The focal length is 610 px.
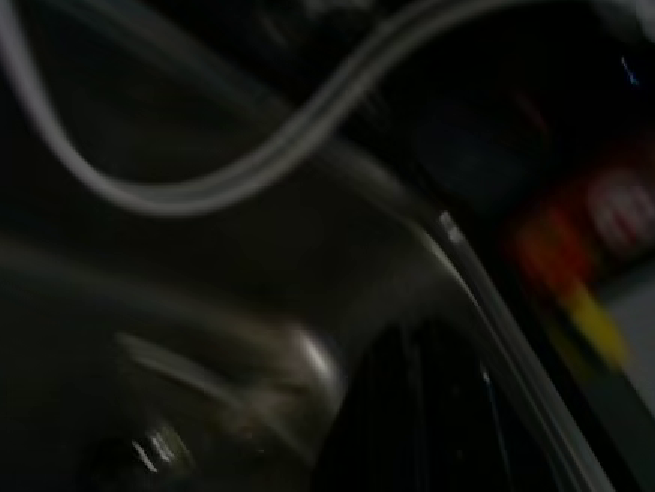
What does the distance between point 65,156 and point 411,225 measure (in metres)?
0.309

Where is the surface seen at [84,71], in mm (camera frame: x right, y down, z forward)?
(-145, -104, 369)

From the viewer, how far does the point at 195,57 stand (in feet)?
1.306

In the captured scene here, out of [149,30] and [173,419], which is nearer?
[149,30]

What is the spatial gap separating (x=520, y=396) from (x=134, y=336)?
0.325 metres

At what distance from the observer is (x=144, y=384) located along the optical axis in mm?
472

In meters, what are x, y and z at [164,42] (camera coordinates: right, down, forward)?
(-0.101, -0.126, 0.382)

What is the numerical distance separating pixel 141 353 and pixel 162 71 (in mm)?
222

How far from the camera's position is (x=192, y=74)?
1.311 ft

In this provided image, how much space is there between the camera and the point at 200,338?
541 millimetres

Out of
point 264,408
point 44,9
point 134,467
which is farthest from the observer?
point 264,408

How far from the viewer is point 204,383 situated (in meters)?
0.522

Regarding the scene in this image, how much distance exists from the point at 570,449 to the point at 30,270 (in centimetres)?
43.6

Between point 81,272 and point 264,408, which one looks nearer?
point 81,272

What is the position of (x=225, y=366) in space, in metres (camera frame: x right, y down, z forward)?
(-0.092, 0.108, 0.550)

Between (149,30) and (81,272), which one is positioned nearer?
(149,30)

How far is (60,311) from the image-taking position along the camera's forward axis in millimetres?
447

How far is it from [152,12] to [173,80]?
0.041m

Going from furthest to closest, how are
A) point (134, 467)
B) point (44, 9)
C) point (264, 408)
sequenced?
point (264, 408)
point (134, 467)
point (44, 9)

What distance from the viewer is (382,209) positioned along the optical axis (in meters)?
0.546

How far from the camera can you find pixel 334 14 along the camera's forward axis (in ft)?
1.482

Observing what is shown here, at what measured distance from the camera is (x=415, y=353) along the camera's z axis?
0.298ft

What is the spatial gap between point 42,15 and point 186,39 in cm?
8.6
